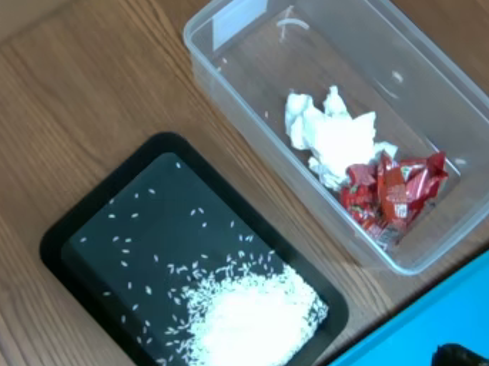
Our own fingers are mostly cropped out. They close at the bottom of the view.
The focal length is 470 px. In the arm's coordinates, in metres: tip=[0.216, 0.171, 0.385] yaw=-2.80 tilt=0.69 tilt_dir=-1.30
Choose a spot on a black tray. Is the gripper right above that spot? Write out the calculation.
Black tray: pixel (167, 184)
Where the gripper would land: (186, 316)
Error right in the picture ≈ -0.023 m
Error up in the picture ≈ 0.140 m
Picture right, in the arm's axes = (cos(yaw), sin(yaw)) = (cos(-2.80), sin(-2.80)) = (-0.942, -0.335)
Picture up, in the arm's axes = (-sin(yaw), cos(yaw)) = (0.335, -0.942)
Move = error right × picture right + error up × picture up = -0.023 × (-0.942, -0.335) + 0.140 × (0.335, -0.942) = (0.069, -0.124) m
New position = tip + move = (0.216, 0.171) + (0.069, -0.124) = (0.285, 0.047) m
Distance to move = √(0.069² + (-0.124)²) = 0.142 m
Lined up (within 0.02 m)? 0.142 ≥ 0.02, so no
